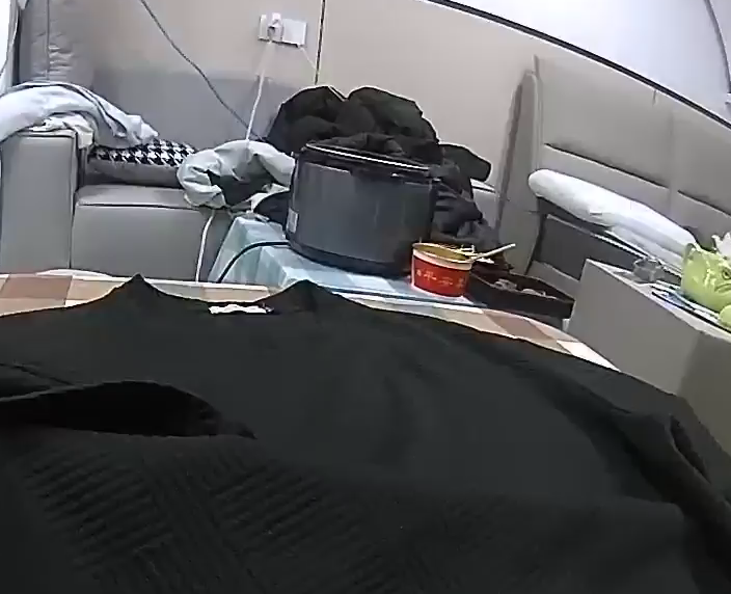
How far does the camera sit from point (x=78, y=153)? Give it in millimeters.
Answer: 1638 millimeters.
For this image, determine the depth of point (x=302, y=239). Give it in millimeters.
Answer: 1302 millimeters.
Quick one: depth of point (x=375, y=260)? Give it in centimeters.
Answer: 128.0 centimeters.
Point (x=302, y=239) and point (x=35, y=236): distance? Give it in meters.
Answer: 0.839 meters.
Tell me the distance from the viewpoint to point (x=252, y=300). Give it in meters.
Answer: 0.689 meters.
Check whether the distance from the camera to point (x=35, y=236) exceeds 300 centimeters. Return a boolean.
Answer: False
